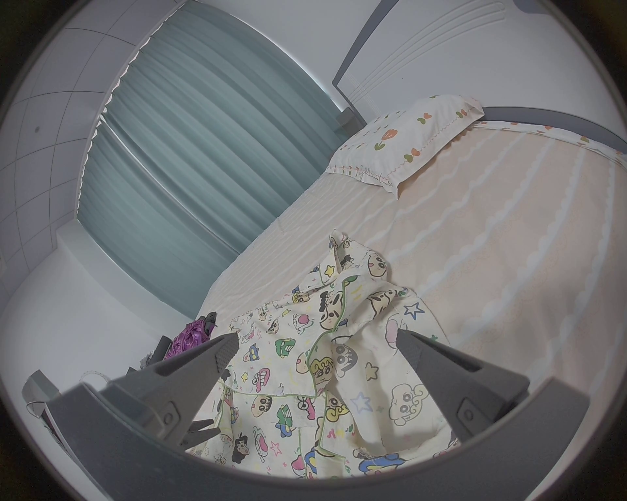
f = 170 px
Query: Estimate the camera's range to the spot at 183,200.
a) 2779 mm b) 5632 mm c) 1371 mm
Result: c
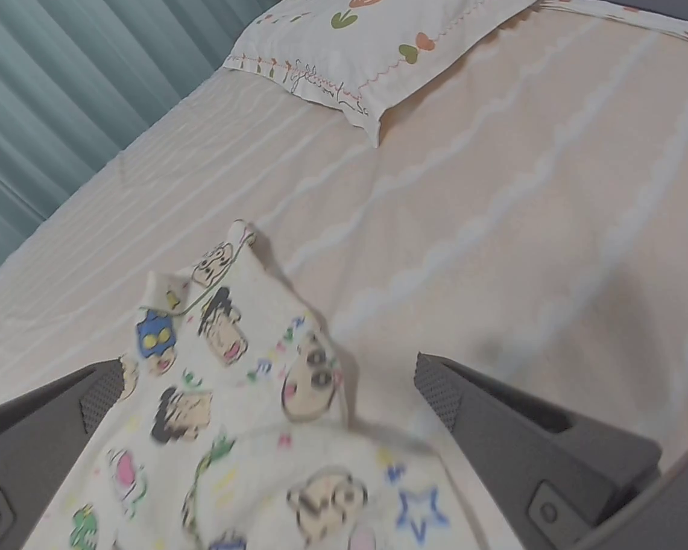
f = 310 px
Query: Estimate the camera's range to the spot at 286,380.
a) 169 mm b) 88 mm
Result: a
